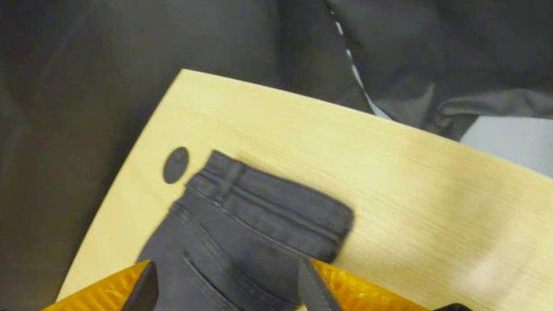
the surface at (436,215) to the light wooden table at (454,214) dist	1.5 centimetres
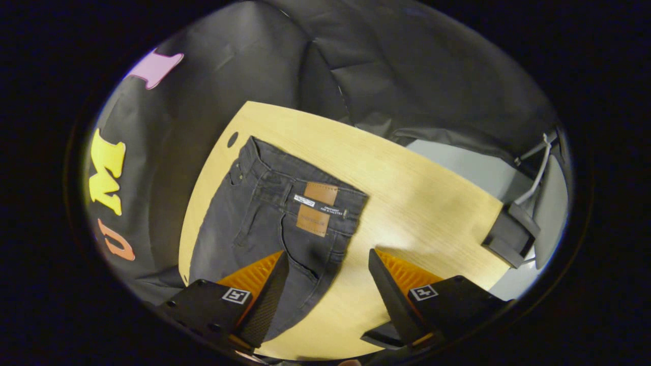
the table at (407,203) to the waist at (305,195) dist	13.2 centimetres
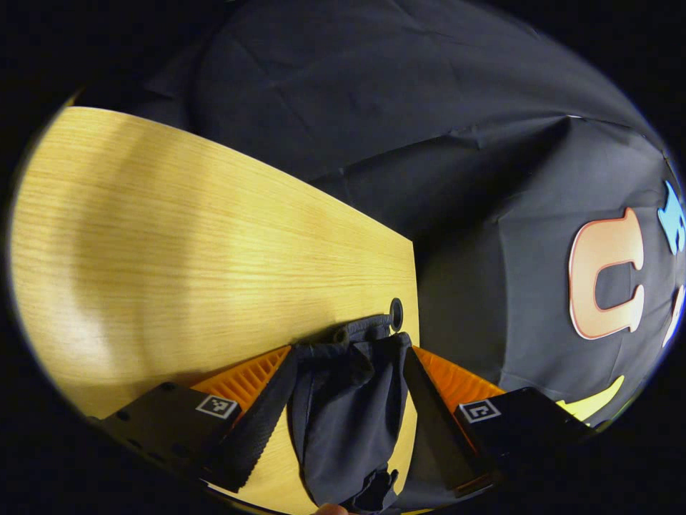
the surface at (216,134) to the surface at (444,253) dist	66.3 centimetres
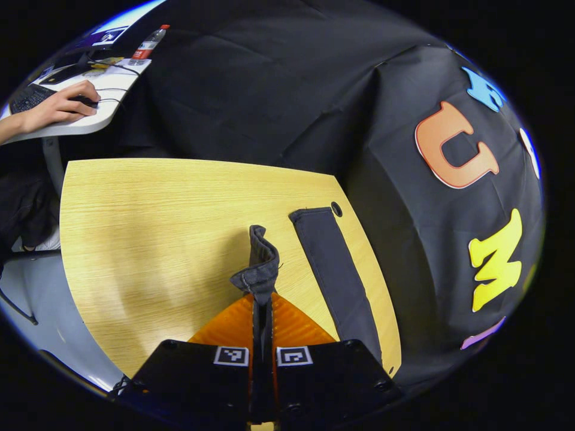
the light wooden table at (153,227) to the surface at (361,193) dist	65.4 centimetres
